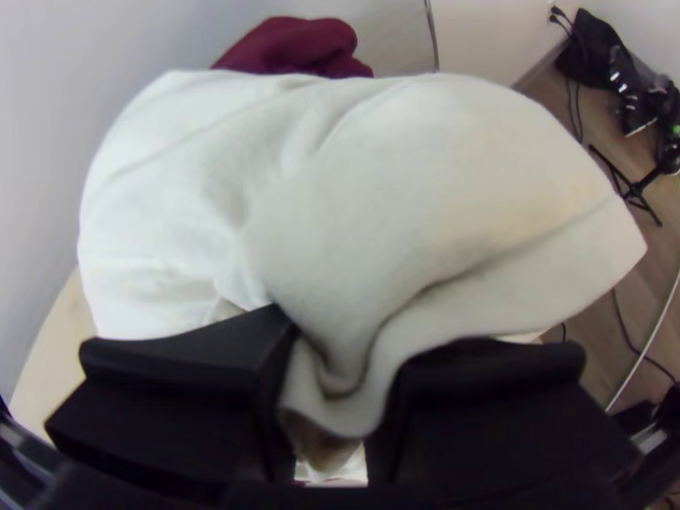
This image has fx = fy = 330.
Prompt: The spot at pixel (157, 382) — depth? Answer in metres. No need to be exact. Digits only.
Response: 0.04

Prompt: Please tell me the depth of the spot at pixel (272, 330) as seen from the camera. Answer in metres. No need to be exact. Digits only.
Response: 0.07

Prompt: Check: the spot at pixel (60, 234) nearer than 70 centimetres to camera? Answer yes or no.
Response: yes

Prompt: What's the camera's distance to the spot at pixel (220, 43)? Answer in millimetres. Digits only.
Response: 299

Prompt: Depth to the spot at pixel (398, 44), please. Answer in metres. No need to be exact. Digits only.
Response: 0.47

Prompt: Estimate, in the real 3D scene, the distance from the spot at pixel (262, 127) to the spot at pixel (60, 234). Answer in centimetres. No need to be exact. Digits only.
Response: 45

